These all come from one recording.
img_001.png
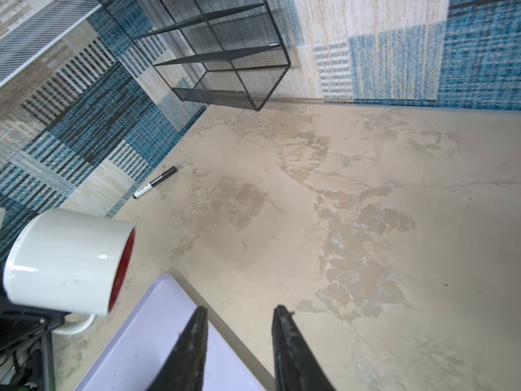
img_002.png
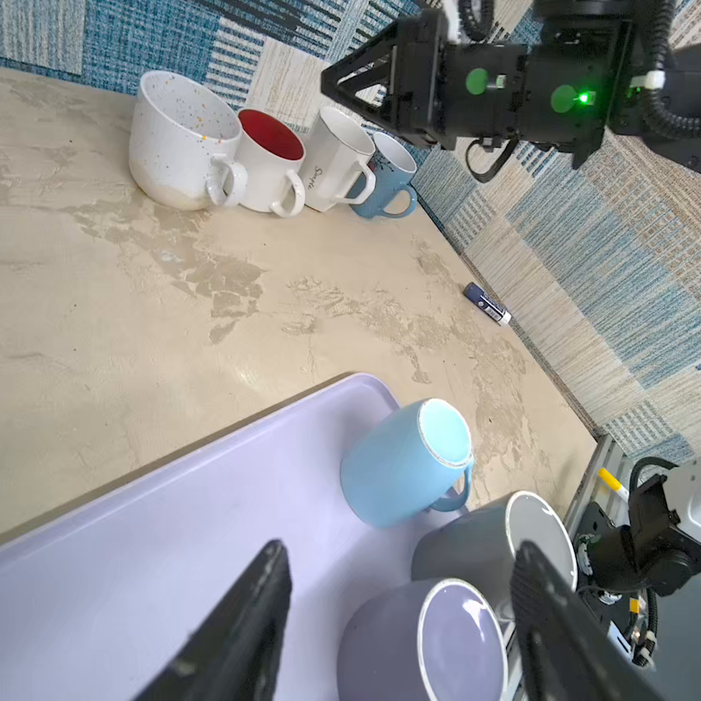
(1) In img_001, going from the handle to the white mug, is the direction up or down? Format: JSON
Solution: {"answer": "up"}
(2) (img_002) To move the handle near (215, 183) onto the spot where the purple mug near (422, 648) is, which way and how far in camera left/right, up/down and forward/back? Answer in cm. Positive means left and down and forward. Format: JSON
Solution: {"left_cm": -20.1, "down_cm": 31.8, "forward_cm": -16.2}
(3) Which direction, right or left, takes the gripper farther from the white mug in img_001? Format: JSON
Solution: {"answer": "right"}
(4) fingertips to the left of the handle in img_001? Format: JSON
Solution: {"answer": false}
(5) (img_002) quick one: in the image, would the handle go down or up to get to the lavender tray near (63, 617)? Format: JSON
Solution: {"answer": "down"}
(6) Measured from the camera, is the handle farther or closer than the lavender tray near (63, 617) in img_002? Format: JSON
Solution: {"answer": "farther"}
